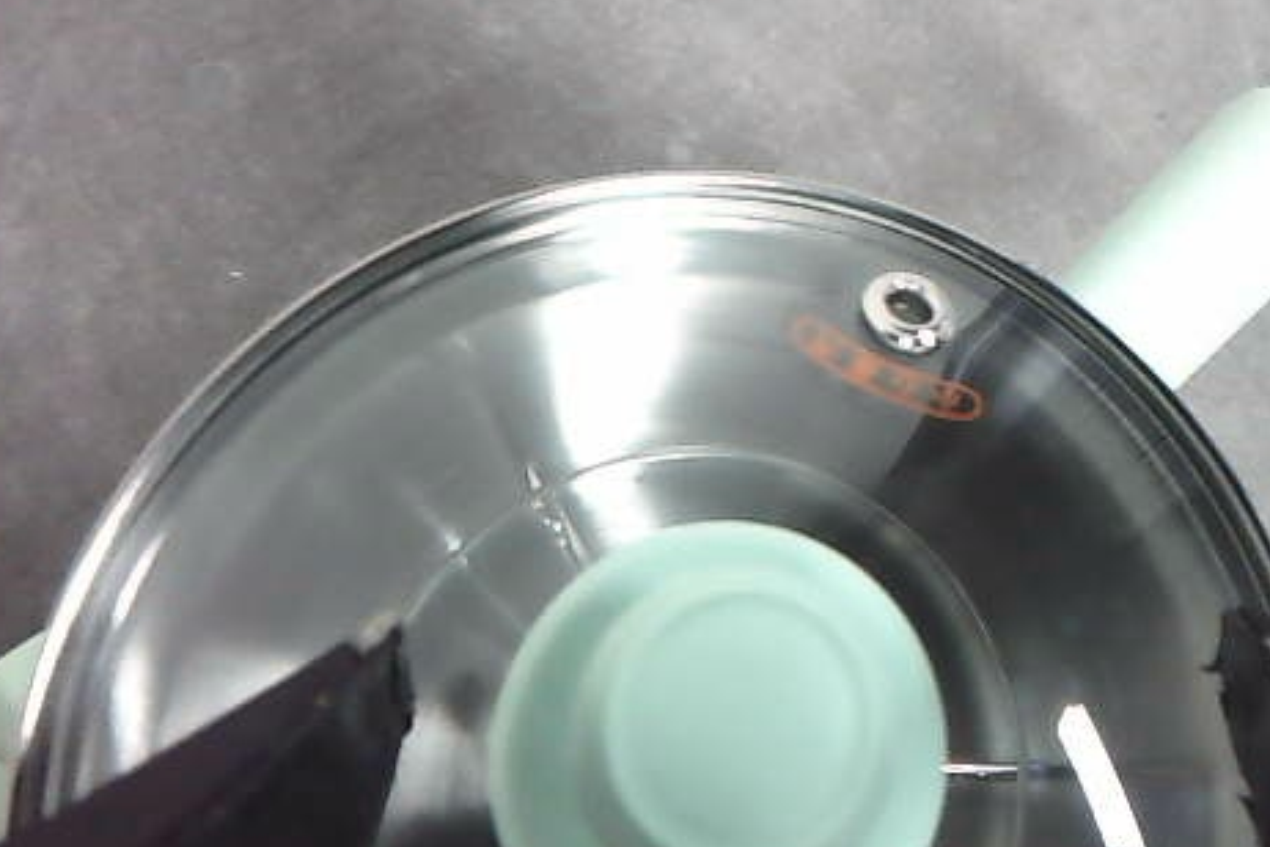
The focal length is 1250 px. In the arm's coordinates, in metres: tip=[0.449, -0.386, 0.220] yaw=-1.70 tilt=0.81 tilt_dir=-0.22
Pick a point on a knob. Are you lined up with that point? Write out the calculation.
Knob: at (718, 752)
Where the gripper would land, going straight down: (825, 659)
Offset right in the image ≈ -0.010 m
Offset up in the image ≈ -0.008 m
Image right, in the arm's axes = (cos(yaw), sin(yaw)) = (cos(-1.70), sin(-1.70)) = (-0.129, -0.992)
Image up, in the arm's axes = (-sin(yaw), cos(yaw)) = (0.992, -0.129)
Move = offset right * image right + offset up * image up = -0.010 * (-0.129, -0.992) + (-0.008) * (0.992, -0.129) = (-0.007, 0.011) m
Target = tip + move = (0.449, -0.386) + (-0.007, 0.011) = (0.442, -0.375) m
Length of the move = sqrt((-0.007)^2 + 0.011^2) = 0.013 m
Lined up (within 0.02 m)? 0.013 < 0.02, so yes
